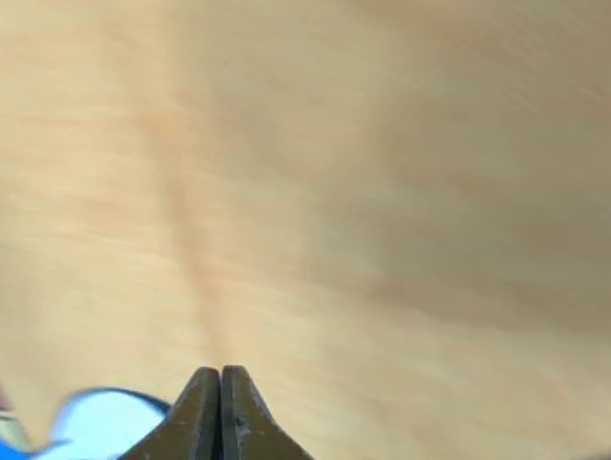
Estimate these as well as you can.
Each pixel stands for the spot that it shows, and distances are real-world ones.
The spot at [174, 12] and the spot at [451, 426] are 12.7 centimeters apart.
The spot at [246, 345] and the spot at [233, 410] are 9.3 centimeters apart.
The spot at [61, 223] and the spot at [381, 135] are 11.8 centimeters apart.
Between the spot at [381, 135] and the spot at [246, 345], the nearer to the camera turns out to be the spot at [381, 135].
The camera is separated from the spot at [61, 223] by 21.5 centimeters.
